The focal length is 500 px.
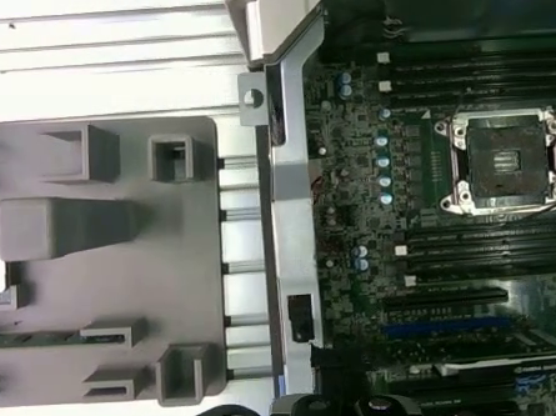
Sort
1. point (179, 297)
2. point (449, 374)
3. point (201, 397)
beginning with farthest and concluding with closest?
point (179, 297)
point (201, 397)
point (449, 374)

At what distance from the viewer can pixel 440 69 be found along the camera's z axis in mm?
350

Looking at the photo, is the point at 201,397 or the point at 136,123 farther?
the point at 136,123

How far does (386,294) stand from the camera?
356 mm

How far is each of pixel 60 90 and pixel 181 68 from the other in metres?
0.094

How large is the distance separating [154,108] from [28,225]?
0.167 metres

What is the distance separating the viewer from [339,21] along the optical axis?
30.0cm

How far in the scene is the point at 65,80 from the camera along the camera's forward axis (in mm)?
382

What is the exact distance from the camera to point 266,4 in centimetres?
20.9

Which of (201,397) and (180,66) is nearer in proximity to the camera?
(201,397)

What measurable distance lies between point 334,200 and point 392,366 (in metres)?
0.121

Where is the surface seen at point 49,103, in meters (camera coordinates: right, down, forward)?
(-0.173, -0.080, 0.382)

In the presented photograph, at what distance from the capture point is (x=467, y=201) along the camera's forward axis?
34.8 centimetres

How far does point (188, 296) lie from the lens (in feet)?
1.229

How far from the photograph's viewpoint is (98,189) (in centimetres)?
37.6

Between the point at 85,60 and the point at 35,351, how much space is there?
0.724ft

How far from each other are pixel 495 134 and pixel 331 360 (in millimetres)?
260

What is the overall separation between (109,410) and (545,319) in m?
0.327

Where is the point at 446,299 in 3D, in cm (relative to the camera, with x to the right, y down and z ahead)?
(12.1, 6.5, 35.2)

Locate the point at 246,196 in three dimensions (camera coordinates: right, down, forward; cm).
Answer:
(-2.3, -0.9, 37.7)

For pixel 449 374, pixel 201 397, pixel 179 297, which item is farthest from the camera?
pixel 179 297

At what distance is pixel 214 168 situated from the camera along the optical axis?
373mm
